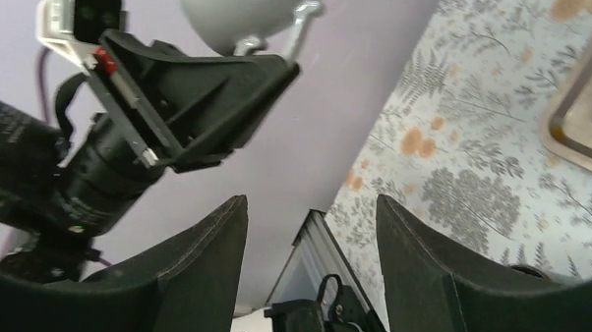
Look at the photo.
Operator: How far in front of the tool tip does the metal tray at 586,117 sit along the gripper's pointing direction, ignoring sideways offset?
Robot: Approximately 18.9cm.
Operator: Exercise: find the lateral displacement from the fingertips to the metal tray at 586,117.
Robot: Estimate: 26.8cm right.
